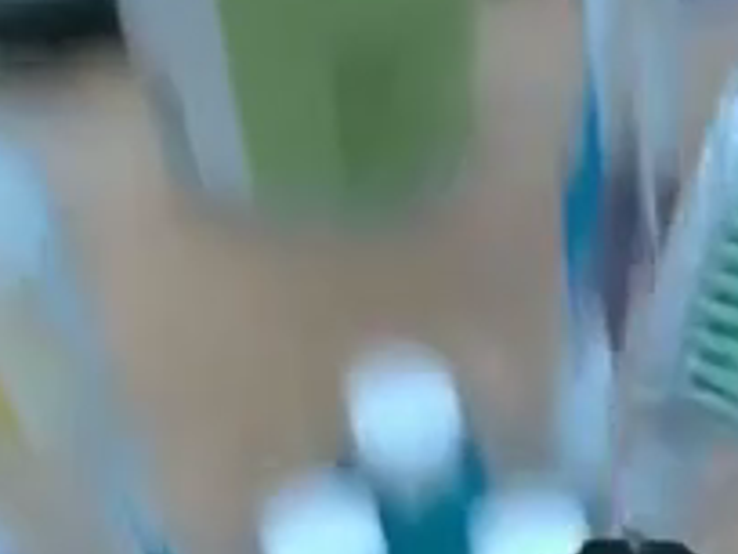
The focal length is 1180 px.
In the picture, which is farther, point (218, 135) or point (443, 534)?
point (218, 135)

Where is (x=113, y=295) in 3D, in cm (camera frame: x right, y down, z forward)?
(-7.5, 0.6, 36.6)

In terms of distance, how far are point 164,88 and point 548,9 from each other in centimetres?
14.4

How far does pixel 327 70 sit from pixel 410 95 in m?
0.030

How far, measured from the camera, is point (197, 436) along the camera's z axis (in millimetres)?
335

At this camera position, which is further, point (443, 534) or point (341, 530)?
point (443, 534)

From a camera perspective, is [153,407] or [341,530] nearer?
[341,530]

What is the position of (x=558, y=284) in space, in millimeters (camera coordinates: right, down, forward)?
(59, 2, 357)

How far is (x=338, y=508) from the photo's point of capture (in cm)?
21.1

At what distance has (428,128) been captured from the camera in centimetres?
36.8

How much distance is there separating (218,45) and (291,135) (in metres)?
0.036

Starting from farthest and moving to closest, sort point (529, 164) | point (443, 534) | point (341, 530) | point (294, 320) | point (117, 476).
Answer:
point (529, 164)
point (294, 320)
point (117, 476)
point (443, 534)
point (341, 530)

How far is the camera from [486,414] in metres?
0.332

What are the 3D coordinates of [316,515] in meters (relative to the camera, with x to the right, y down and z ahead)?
(-0.009, 0.043, 0.211)

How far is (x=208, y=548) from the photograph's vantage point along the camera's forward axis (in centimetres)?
31.4

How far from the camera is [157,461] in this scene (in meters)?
0.330

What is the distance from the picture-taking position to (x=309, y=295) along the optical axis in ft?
1.184

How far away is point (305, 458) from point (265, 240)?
78 millimetres

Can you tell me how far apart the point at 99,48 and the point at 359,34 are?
13.8 centimetres

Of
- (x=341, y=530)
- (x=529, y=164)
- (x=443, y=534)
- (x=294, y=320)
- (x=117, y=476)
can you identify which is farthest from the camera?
(x=529, y=164)

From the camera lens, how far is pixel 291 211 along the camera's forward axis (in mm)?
381

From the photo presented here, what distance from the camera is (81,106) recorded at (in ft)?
1.356

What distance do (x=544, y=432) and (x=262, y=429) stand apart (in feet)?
0.261
